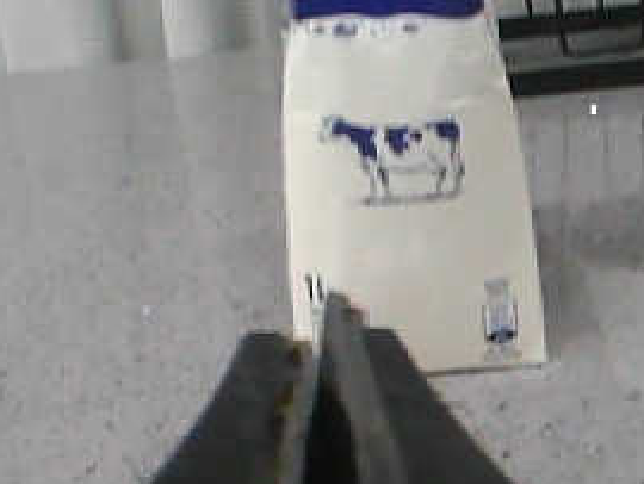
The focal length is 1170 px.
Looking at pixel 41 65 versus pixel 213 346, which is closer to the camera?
pixel 213 346

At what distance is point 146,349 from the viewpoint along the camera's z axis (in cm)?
38.8

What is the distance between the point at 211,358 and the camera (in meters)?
0.378

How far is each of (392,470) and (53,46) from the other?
74.7 cm

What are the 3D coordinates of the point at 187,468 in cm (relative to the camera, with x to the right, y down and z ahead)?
(-1.0, 1.6, 8.6)

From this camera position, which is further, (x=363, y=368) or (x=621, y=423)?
(x=621, y=423)

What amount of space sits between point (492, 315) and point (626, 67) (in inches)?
12.11

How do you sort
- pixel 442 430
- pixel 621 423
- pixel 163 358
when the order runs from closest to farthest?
pixel 442 430 < pixel 621 423 < pixel 163 358

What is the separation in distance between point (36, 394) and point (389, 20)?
0.539 feet

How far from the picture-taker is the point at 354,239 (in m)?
0.329

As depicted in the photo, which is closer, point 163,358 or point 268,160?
point 163,358

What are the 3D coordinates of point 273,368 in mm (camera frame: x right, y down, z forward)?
(-4, 11, 104)

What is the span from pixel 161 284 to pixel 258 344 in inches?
13.06

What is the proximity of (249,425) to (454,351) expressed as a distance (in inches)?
10.16

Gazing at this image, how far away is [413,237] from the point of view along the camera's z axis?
327 mm

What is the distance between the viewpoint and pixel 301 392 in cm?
10.0

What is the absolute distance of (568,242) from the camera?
16.96 inches

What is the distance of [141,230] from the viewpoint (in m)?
0.491

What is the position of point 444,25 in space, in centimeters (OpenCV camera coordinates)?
(3.2, -5.6, 29.8)

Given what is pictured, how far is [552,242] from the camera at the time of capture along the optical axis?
433mm

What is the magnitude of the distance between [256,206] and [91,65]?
33.7 centimetres

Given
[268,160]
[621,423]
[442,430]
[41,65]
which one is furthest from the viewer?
[41,65]

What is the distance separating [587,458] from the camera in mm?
305
